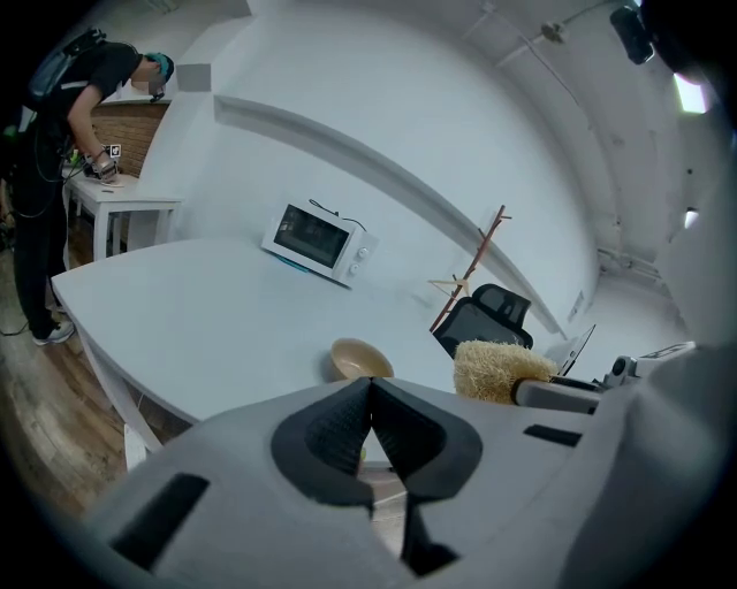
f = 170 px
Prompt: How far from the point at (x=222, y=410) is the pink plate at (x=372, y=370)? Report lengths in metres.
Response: not in frame

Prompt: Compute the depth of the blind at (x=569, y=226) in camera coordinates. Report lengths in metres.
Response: blind not visible

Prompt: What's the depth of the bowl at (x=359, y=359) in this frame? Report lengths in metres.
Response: 0.306

